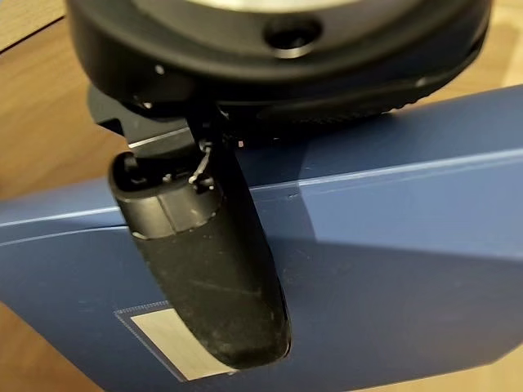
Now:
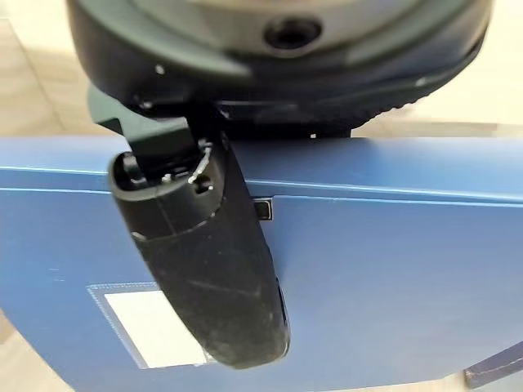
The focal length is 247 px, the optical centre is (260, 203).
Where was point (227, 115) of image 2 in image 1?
on the gripper
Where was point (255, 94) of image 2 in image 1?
on the gripper
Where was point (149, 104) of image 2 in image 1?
on the gripper
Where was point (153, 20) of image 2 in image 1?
on the gripper
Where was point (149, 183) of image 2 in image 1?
on the gripper
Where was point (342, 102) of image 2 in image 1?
on the gripper
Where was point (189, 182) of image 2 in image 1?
moved
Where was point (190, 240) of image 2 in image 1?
on the gripper
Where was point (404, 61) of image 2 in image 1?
on the gripper
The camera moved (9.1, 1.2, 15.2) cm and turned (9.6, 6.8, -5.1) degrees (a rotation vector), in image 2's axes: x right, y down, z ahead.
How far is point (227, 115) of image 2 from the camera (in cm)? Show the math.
In image 1: it moves with the camera, so can't triangulate
Estimated depth ≈ 6.2 cm
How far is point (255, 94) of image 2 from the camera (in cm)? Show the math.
In image 1: it moves with the camera, so can't triangulate
Estimated depth ≈ 5.4 cm
